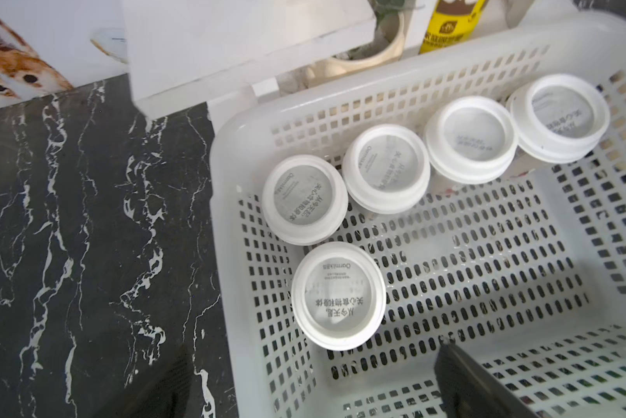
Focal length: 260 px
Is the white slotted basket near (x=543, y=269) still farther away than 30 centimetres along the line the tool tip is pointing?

No.

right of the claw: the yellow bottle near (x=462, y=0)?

Yes.

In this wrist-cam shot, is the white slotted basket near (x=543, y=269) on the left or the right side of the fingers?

Right, judging by the image.

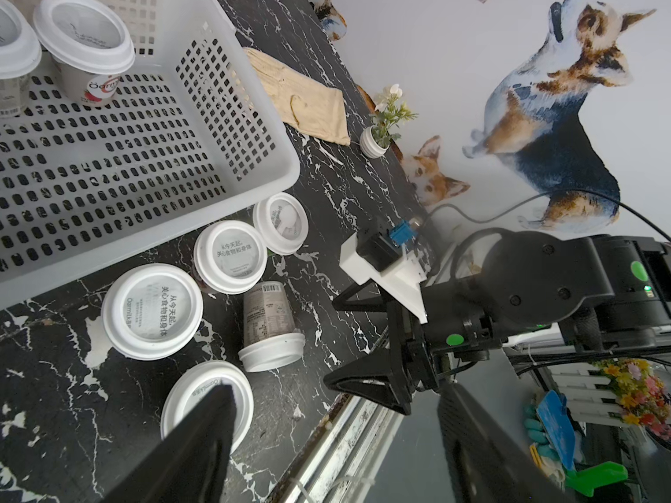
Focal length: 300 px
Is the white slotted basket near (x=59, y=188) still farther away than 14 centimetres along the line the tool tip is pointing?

Yes.

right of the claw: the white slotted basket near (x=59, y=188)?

No.

